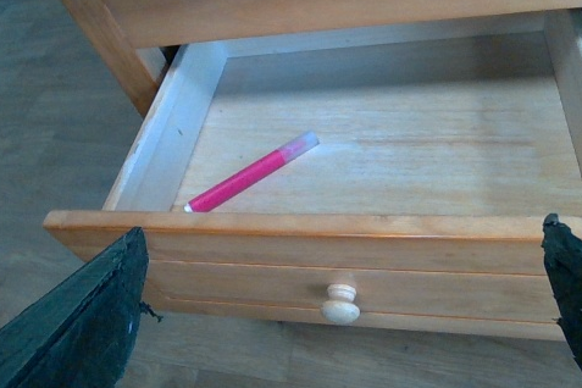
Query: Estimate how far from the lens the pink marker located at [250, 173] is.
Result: 42.1 cm
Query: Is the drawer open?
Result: Yes, it is open.
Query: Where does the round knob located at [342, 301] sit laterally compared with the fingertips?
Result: right: 1.9 cm
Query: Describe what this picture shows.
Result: A wooden drawer with a round knob is pulled open above a wood-look floor, with a single pink marker lying inside and dark gripper fingers at the edges of the view.
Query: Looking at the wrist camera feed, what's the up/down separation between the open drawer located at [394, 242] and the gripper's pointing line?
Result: down: 10.4 cm
